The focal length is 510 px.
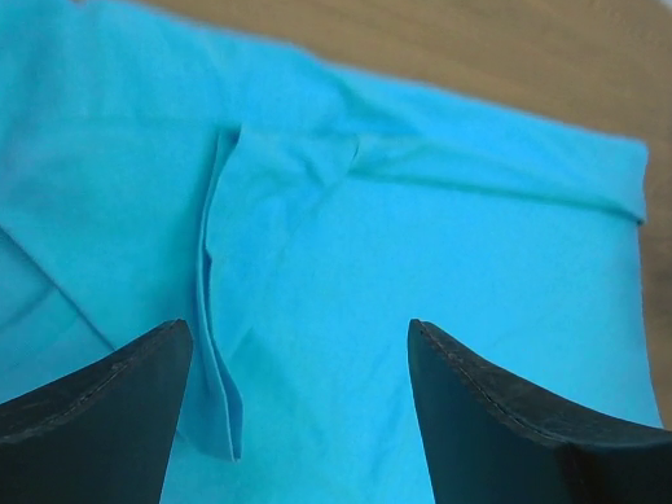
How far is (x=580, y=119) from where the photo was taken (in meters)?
0.495

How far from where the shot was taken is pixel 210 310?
0.238m

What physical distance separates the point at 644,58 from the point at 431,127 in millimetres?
386

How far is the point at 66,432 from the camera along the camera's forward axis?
0.076 metres

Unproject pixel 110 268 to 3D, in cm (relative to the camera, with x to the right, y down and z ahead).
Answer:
(-10.2, 0.8, 22.5)

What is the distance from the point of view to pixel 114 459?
9.3 centimetres

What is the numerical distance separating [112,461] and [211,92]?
7.94 inches

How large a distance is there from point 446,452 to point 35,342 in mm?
181

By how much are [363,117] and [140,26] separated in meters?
0.138

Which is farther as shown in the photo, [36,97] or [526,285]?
[526,285]

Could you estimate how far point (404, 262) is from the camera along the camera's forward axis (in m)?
0.336

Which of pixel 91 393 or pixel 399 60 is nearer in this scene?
pixel 91 393

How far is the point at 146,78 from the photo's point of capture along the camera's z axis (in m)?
0.239

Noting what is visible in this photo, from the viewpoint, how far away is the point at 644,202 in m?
0.540

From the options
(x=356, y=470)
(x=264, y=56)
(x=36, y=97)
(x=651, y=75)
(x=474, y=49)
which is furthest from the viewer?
(x=651, y=75)

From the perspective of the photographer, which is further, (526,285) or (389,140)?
(526,285)

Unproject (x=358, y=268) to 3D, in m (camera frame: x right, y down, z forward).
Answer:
(0.013, 0.011, 0.312)

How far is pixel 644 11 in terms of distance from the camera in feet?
1.972

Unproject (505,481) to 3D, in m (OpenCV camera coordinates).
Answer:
(0.026, 0.035, 0.075)

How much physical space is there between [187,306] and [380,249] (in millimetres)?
131

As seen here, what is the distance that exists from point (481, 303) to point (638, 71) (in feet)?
1.266

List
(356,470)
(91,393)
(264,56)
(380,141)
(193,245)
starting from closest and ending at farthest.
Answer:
(91,393)
(193,245)
(264,56)
(356,470)
(380,141)

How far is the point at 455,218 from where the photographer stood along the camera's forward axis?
36.7cm
